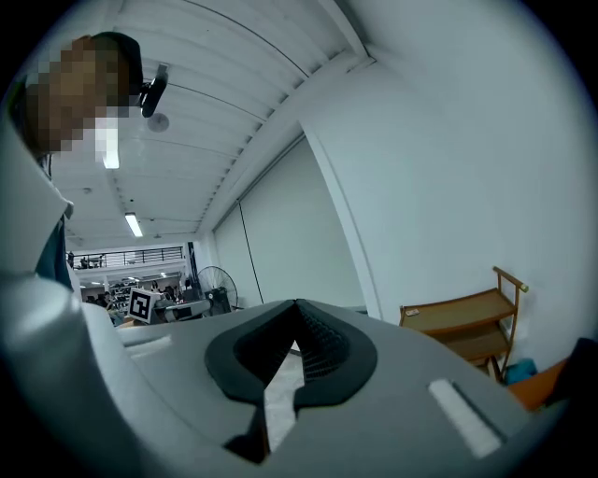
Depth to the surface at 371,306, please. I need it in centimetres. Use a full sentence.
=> Seen from the camera, the surface at 371,306 lies at a depth of 95.2 centimetres.
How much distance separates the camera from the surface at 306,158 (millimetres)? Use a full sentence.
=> The distance between the lens and the surface at 306,158 is 1473 millimetres.
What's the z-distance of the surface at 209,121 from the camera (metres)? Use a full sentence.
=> The surface at 209,121 has a depth from the camera of 1.214 metres.
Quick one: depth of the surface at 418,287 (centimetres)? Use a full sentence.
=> The depth of the surface at 418,287 is 75.2 centimetres.
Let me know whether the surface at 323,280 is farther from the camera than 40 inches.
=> yes
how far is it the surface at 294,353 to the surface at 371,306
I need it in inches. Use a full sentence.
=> The surface at 294,353 and the surface at 371,306 sit about 54.6 inches from each other.
